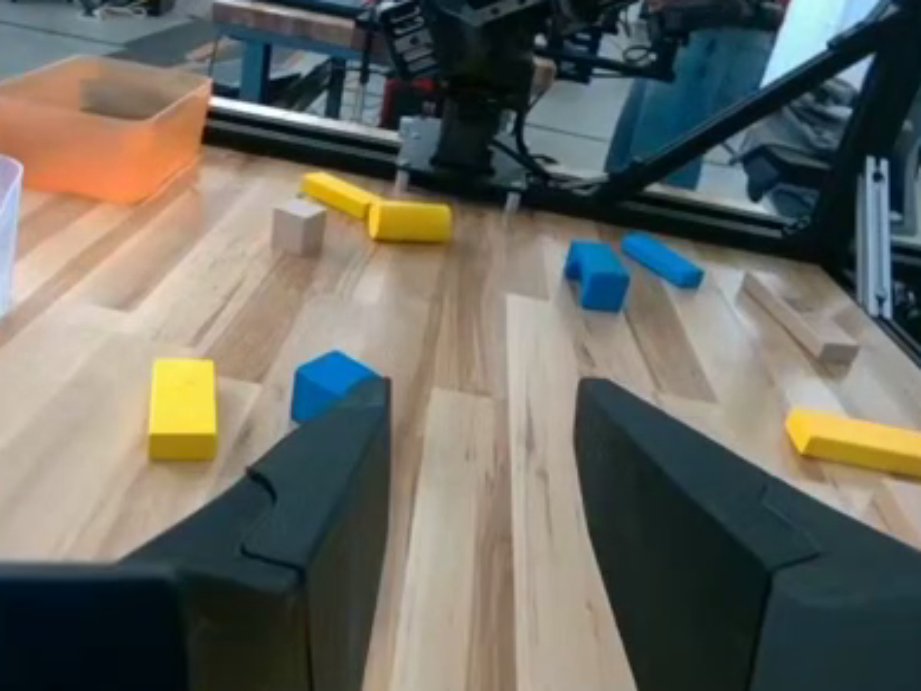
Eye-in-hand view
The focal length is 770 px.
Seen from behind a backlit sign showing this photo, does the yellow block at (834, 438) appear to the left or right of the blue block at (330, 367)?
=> Left.
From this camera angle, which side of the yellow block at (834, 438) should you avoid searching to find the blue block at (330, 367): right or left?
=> Right.
